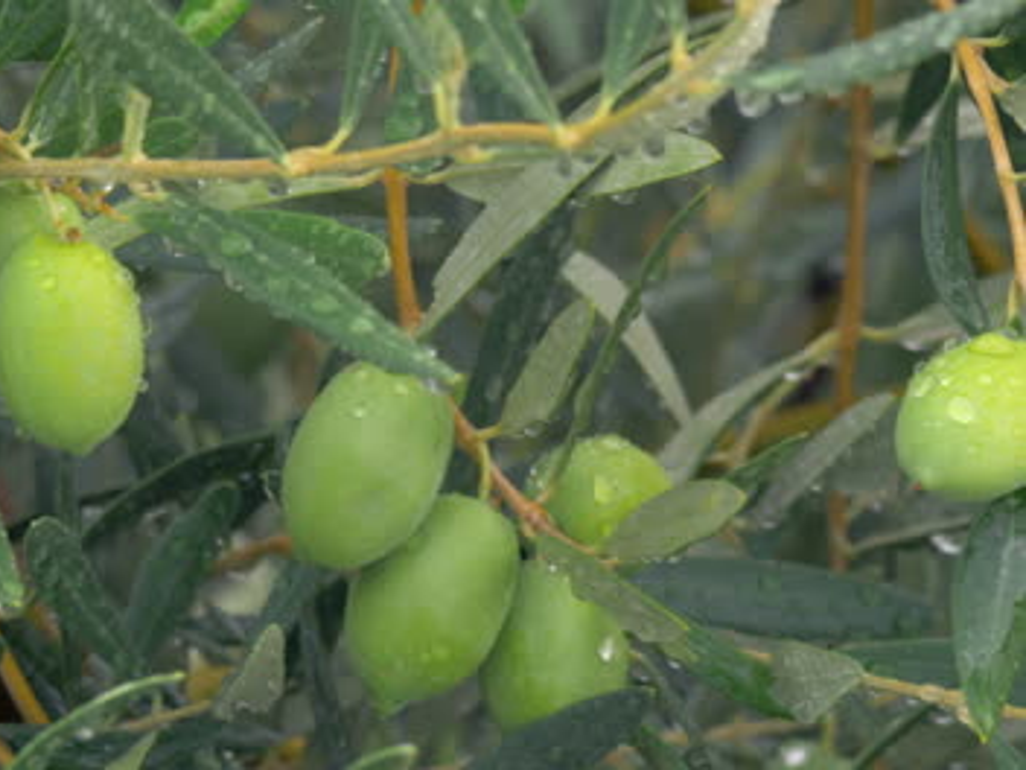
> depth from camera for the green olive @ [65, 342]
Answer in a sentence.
I'd estimate 36.6 cm.
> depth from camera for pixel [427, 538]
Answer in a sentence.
I'd estimate 40.4 cm.
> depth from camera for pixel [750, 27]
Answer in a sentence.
I'd estimate 33.9 cm.
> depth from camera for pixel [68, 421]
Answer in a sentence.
I'd estimate 37.2 cm.
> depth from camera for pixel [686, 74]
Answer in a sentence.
I'd estimate 33.7 cm.
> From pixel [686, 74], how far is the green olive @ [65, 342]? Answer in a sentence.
That's roughly 7.3 cm.
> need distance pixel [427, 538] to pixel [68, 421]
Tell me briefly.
Looks like 5.3 cm.
